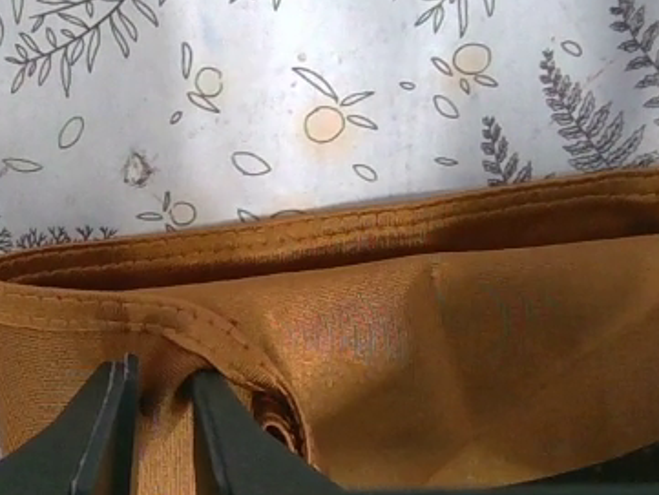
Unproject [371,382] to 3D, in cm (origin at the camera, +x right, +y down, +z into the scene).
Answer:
(0.9, 3.1, 18.5)

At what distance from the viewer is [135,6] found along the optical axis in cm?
15.2

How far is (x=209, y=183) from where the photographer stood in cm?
16.8

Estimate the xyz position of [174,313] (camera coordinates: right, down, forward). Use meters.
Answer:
(-0.032, 0.014, 0.161)

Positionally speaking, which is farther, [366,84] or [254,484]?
[366,84]

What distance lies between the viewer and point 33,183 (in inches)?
6.18

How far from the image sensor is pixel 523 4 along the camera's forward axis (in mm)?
175

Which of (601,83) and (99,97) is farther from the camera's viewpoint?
(601,83)

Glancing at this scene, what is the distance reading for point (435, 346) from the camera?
190mm

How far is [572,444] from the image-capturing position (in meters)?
0.207

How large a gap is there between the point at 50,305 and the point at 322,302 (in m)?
0.059

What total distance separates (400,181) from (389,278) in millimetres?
22

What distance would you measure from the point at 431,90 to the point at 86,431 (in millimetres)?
110

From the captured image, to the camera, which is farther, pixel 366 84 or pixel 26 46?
pixel 366 84

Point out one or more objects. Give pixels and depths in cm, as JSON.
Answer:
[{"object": "napkin", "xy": [488, 302], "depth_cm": 19.0}]

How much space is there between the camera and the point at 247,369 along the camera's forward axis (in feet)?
0.551

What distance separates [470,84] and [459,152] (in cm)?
1.5

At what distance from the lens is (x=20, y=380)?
0.158m
